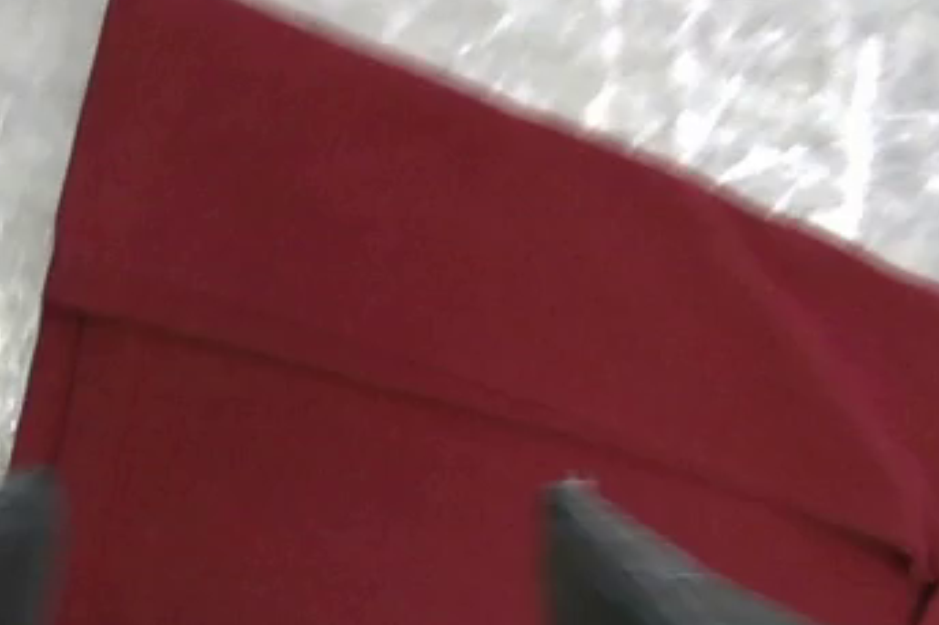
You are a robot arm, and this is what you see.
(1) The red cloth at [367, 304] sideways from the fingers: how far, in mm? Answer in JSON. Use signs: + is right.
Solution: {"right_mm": 14}
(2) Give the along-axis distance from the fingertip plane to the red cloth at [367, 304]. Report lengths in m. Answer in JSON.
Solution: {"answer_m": 0.144}
